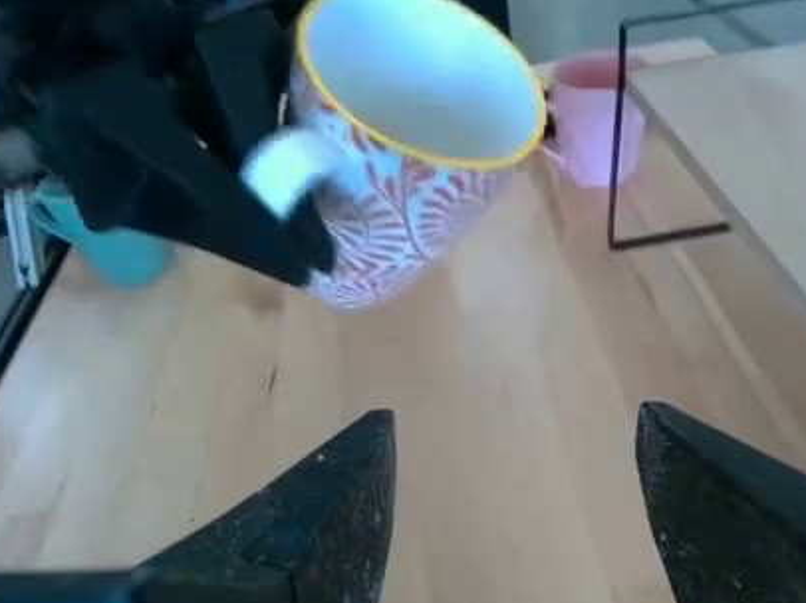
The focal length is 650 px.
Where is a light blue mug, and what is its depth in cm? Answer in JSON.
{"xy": [128, 256], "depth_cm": 57.1}
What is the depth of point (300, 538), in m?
0.07
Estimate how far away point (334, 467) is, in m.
0.08
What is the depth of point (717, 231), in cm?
53.5
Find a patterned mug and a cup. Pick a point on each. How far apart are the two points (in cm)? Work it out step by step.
Patterned mug: at (384, 163), depth: about 17.2 cm
Cup: at (582, 90), depth: about 53.8 cm
Gap across the image: about 20.7 cm
Depth gap = 53.8 - 17.2 = 36.6 cm
Distance = sqrt(gap across the image^2 + depth gap^2) = sqrt(20.7^2 + 36.6^2) = 42.0 cm
